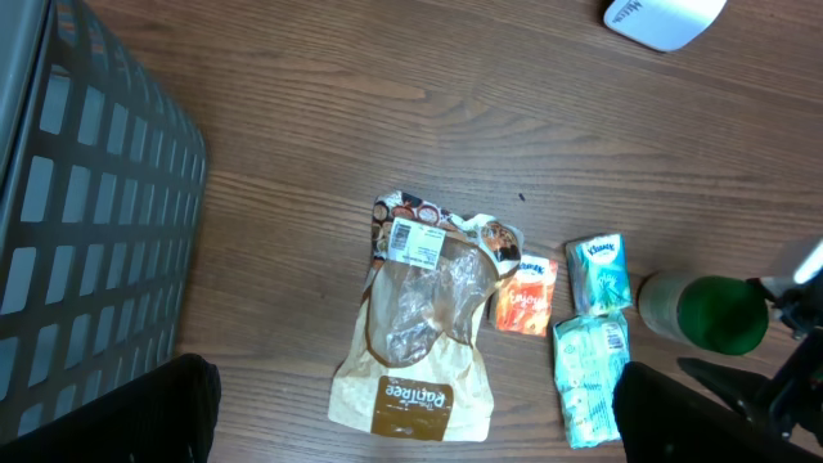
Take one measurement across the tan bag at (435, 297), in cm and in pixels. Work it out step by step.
Physical span: about 20.8 cm
Opposite edges: (403, 436), (455, 217)
Apparent span = sqrt((455 - 403)^2 + (436 - 217)^2) = 225 px
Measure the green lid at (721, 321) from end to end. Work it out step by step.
Physical span: about 6.1 cm
Opposite edges: (714, 349), (732, 280)
Apparent span = sqrt((732 - 714)^2 + (349 - 280)^2) = 71 px
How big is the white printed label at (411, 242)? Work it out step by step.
Physical span: about 4.8 cm
Opposite edges: (389, 237), (440, 250)
Apparent span = sqrt((440 - 389)^2 + (250 - 237)^2) = 53 px
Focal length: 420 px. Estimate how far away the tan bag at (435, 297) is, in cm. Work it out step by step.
Depth = focal length * physical span / apparent span = 420 * 20.8 / 225 = 38.8 cm
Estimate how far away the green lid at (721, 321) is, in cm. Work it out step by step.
Depth = focal length * physical span / apparent span = 420 * 6.1 / 71 = 36.1 cm
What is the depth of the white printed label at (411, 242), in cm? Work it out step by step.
Depth = focal length * physical span / apparent span = 420 * 4.8 / 53 = 38.0 cm
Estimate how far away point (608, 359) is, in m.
0.41
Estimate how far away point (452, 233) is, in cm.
38.1
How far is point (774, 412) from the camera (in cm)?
26.9
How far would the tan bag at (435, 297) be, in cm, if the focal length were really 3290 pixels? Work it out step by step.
Depth = focal length * physical span / apparent span = 3290 * 20.8 / 225 = 304.1 cm
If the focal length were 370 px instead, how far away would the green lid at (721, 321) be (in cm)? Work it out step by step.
Depth = focal length * physical span / apparent span = 370 * 6.1 / 71 = 31.8 cm
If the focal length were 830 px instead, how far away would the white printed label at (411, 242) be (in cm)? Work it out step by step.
Depth = focal length * physical span / apparent span = 830 * 4.8 / 53 = 75.2 cm
